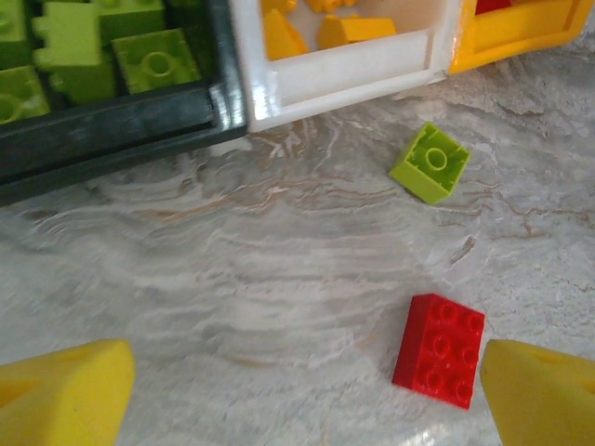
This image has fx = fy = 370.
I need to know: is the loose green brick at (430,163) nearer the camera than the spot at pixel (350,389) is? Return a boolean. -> false
